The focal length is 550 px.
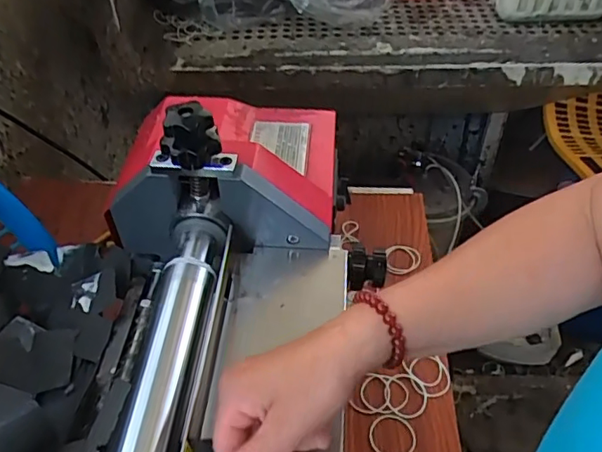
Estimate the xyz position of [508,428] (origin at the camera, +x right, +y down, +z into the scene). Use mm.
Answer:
(484, 470, 1288)

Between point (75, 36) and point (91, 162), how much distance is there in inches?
10.40

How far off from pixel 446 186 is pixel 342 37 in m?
0.503

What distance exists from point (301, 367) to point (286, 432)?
0.038 metres

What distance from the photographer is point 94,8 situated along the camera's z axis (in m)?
0.833

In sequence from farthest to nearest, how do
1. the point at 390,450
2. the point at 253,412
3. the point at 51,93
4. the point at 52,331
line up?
the point at 51,93, the point at 390,450, the point at 52,331, the point at 253,412

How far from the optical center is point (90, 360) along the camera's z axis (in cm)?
50.2

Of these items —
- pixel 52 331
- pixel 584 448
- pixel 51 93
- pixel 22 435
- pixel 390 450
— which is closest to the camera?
pixel 584 448

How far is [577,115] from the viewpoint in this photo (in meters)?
1.342

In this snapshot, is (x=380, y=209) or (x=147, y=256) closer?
(x=147, y=256)

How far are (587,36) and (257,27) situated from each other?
0.584m

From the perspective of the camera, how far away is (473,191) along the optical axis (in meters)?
1.354

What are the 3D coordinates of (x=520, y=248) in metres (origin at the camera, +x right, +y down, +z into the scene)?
(0.149, 0.015, 0.374)

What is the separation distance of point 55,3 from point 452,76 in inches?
29.27

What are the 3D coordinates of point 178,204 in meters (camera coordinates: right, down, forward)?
(-0.106, -0.019, 0.480)

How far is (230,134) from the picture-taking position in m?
0.632

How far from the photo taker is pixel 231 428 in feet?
1.112

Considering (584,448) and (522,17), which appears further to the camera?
(522,17)

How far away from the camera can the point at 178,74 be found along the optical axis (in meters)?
0.931

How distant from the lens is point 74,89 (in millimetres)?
1127

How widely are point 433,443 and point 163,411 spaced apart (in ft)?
1.078

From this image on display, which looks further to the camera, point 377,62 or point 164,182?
point 377,62

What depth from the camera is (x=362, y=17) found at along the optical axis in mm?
1000
